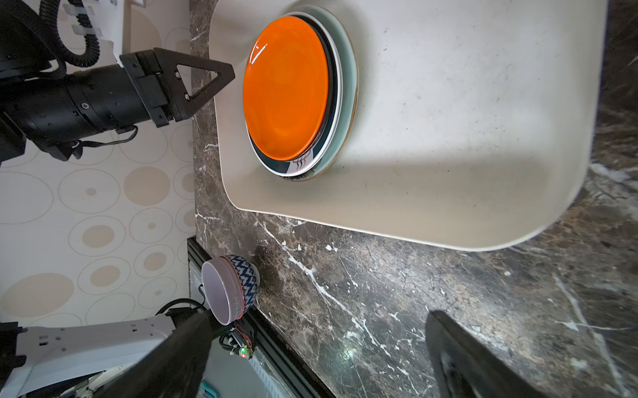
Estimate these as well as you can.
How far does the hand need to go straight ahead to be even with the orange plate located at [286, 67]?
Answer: 25.4 cm
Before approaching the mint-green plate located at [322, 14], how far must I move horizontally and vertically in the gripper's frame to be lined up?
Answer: Right by 0.8 cm; up by 14.6 cm
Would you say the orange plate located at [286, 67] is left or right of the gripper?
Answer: Left
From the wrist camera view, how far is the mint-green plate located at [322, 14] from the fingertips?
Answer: 28.7 cm
